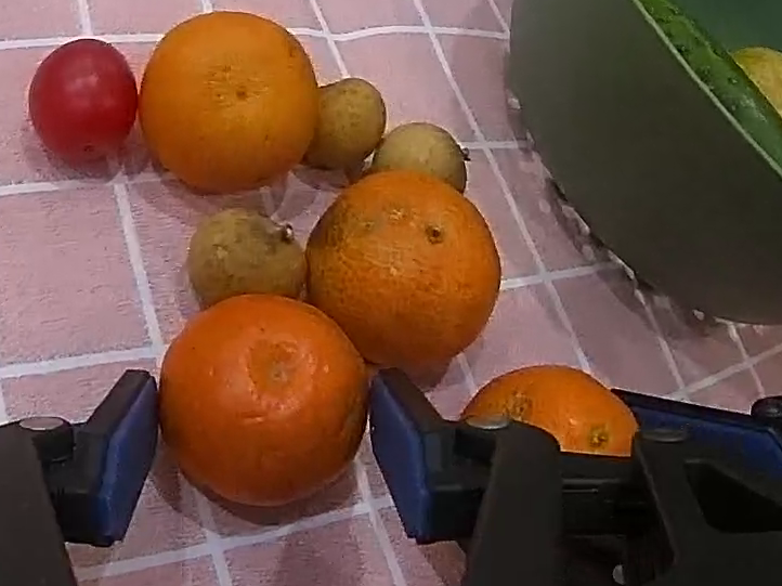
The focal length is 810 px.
Would it be a mistake to say the red tomato at pixel (82, 101) is bigger than the bowl at pixel (595, 39)?
Answer:
yes
Would the red tomato at pixel (82, 101) slide through a gap that the bowl at pixel (595, 39) only barely fits through?
Answer:
yes
Would swinging the camera left bring the bowl at pixel (595, 39) closer to the middle of the image?
Answer:
no
Assuming grippers parked at each side edge of the image and the closer one picks things up, will the left gripper pick up the red tomato at pixel (82, 101)?
Answer:
yes
